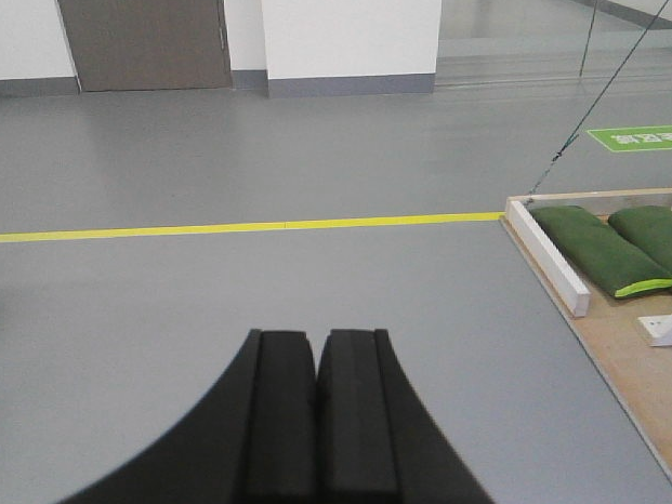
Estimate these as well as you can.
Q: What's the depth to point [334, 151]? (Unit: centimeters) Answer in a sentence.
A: Point [334, 151] is at a depth of 240 cm.
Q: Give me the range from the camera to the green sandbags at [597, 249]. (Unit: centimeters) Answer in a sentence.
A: In camera coordinates, the green sandbags at [597, 249] has a depth of 154 cm.
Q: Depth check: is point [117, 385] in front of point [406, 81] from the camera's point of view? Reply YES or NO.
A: YES
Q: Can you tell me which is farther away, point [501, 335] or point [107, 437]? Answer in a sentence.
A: Of point [501, 335] and point [107, 437], the one sitting further away is point [501, 335].
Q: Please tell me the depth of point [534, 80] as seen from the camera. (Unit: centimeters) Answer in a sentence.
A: The depth of point [534, 80] is 316 cm.
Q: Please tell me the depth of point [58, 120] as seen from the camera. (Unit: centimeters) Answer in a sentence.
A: The z-distance from the camera to point [58, 120] is 283 cm.
